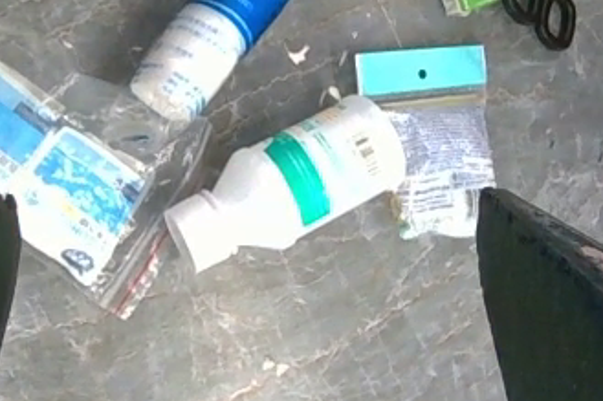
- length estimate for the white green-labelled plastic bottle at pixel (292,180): 10.3 centimetres
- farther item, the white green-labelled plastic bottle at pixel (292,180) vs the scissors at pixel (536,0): the scissors
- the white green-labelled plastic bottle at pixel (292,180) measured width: 4.1 centimetres
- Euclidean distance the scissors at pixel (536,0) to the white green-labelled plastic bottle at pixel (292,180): 17.0 centimetres
